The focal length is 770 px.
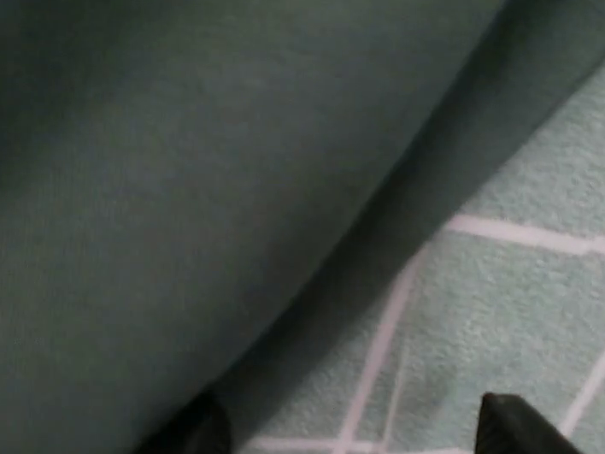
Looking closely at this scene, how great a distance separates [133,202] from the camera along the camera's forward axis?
99 millimetres

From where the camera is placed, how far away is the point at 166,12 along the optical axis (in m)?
0.088

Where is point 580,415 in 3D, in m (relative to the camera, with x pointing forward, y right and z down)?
(0.132, 0.049, 0.033)

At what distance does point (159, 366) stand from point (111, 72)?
4.3cm

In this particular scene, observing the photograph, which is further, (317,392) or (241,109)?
(317,392)

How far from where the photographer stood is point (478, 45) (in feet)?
0.318

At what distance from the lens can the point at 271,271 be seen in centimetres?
10.7

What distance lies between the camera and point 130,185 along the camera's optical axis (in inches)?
3.84

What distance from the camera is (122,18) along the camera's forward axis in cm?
8.8

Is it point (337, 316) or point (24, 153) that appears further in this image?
point (337, 316)

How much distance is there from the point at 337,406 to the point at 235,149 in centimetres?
5.1

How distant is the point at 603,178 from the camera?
10.9cm

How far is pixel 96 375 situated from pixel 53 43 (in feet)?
0.154

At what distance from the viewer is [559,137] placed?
10.5 centimetres

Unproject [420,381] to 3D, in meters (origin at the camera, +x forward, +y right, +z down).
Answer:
(0.125, 0.019, 0.025)

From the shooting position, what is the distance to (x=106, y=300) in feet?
0.345

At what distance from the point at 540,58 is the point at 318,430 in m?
0.069

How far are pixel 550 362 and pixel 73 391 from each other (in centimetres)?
7.5

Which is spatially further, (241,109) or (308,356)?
(308,356)

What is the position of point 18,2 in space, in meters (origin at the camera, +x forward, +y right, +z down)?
(0.086, -0.031, -0.024)
